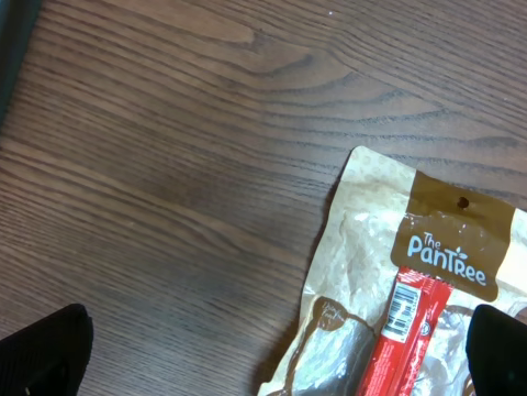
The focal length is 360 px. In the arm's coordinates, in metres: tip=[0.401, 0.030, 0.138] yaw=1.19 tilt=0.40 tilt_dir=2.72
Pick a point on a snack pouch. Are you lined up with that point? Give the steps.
Snack pouch: pixel (438, 274)
Going straight down, the gripper lands at: (269, 236)
Error right in the picture ≈ 0.102 m
Error up in the picture ≈ -0.018 m
Picture right, in the arm's axes = (cos(yaw), sin(yaw)) = (cos(1.19), sin(1.19)) = (0.372, 0.928)
Picture up, in the arm's axes = (-sin(yaw), cos(yaw)) = (-0.928, 0.372)
Move = error right · picture right + error up · picture up = 0.102 · (0.372, 0.928) + (-0.018) · (-0.928, 0.372) = (0.055, 0.088) m
New position = tip + move = (0.401, 0.030) + (0.055, 0.088) = (0.456, 0.118) m
Length of the move = √(0.055² + 0.088²) = 0.104 m
Lined up (within 0.02 m)? 0.104 ≥ 0.02, so no
